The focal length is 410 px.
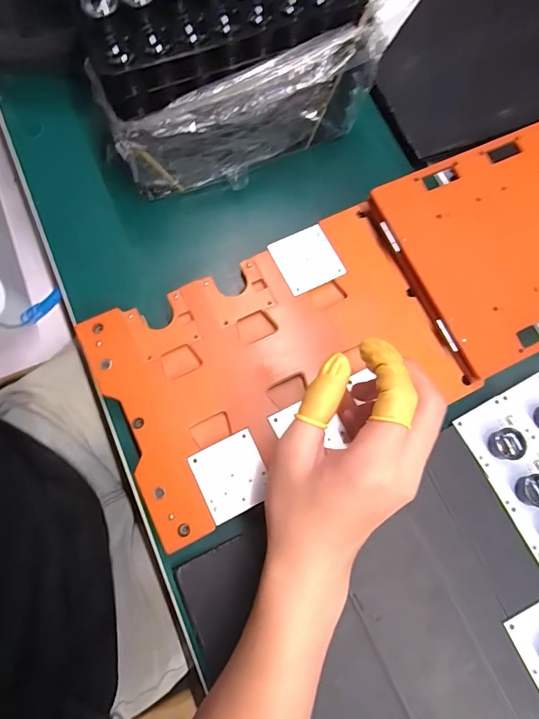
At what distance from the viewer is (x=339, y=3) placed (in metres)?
0.28

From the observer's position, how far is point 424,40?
40.0 centimetres

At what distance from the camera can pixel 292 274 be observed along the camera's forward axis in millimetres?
311

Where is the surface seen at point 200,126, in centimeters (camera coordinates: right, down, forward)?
(-5.1, -17.0, 30.0)

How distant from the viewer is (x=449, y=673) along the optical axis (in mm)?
266

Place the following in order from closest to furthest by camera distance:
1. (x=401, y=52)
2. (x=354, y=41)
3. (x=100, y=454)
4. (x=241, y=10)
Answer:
(x=241, y=10), (x=354, y=41), (x=401, y=52), (x=100, y=454)

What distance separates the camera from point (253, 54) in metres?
0.27

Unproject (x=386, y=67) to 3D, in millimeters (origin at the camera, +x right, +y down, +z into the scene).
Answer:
(109, -272, 382)

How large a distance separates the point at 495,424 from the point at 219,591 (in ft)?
0.77

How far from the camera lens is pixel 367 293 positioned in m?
0.31

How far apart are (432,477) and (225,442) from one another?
15.5 centimetres

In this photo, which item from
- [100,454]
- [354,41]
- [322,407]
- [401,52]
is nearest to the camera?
[322,407]

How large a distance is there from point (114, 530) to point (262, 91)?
45.8 cm

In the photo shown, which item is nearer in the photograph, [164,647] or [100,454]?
[164,647]

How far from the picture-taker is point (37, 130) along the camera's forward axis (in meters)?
0.37

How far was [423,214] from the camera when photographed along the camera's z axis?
0.31 meters

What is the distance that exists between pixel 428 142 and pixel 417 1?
5.68 inches

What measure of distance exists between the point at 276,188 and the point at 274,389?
0.689 feet

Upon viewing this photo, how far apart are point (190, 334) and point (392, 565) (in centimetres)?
21.6

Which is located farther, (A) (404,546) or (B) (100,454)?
(B) (100,454)

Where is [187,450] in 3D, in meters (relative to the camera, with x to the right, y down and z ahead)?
(-0.055, 0.061, 0.277)

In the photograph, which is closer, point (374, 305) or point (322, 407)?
point (322, 407)

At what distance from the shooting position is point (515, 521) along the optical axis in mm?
295
